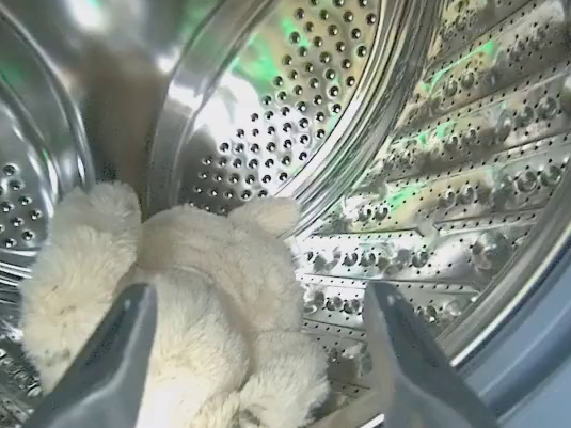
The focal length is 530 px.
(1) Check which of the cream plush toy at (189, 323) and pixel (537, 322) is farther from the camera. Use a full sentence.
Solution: Of the two, the cream plush toy at (189, 323) and pixel (537, 322), the farther is the cream plush toy at (189, 323).
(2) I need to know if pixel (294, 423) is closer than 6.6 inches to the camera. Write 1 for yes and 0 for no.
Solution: 0
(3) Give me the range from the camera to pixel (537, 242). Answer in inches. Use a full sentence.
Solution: The camera sees pixel (537, 242) at a depth of 9.6 inches.
